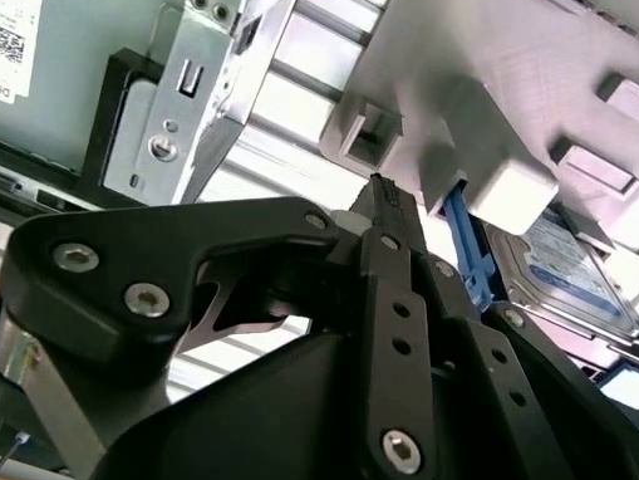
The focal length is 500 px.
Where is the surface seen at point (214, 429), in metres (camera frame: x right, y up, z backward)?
(-0.013, -0.024, -0.064)

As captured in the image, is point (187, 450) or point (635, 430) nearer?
point (187, 450)

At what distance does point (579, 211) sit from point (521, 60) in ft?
0.387

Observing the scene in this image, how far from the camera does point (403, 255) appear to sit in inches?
4.59

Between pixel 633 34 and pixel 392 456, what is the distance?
0.311 m

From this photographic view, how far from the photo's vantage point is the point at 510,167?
0.189 meters

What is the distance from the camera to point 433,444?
0.218 ft

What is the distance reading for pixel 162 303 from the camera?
76 mm

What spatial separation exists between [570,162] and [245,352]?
30.7 centimetres

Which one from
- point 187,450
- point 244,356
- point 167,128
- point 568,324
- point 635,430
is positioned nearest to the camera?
point 187,450

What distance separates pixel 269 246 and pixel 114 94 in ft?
0.317

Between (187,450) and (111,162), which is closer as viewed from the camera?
(187,450)

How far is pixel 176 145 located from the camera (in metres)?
0.169

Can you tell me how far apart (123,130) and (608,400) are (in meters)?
0.159

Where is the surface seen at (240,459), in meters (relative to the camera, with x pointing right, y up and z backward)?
(-0.010, -0.027, -0.062)

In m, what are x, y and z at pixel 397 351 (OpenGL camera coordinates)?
(0.014, -0.019, -0.086)

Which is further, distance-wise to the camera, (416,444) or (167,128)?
(167,128)

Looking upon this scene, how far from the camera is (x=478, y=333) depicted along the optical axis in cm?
9.7

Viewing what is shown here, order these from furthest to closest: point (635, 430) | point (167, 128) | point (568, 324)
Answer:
point (568, 324) → point (167, 128) → point (635, 430)

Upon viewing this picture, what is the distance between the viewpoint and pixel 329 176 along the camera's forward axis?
14.03 inches

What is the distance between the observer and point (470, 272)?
24.3 centimetres

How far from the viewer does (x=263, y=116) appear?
33.7cm
